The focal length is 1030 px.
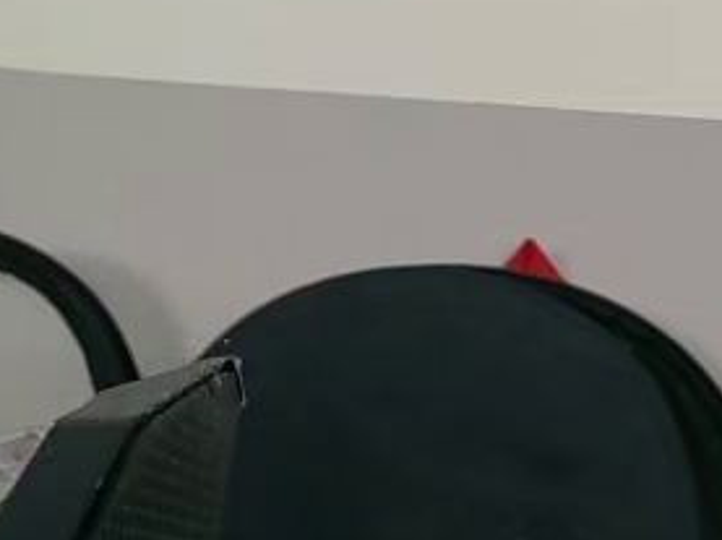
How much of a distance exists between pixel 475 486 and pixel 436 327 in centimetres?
5.6

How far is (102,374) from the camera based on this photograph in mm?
316

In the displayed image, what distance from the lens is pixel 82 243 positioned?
1.239 ft

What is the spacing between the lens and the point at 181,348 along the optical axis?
0.34 meters

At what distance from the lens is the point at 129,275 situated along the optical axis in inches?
14.37

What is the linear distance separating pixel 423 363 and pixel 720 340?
96mm

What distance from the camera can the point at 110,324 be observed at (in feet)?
1.09

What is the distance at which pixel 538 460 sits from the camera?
281 millimetres

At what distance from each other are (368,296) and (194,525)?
0.23m

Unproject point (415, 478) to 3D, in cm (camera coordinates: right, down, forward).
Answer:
(1.5, 5.7, 28.2)

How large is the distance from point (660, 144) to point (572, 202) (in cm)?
4.6

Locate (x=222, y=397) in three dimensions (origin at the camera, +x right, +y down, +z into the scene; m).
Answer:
(-0.013, 0.013, 0.104)

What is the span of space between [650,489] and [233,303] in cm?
15.3

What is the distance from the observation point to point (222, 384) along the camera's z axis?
104mm

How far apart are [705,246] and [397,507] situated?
0.15 meters

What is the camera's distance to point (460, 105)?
407mm

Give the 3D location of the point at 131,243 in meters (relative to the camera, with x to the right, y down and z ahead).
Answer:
(-0.081, -0.009, 0.376)

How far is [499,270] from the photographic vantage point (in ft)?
1.07
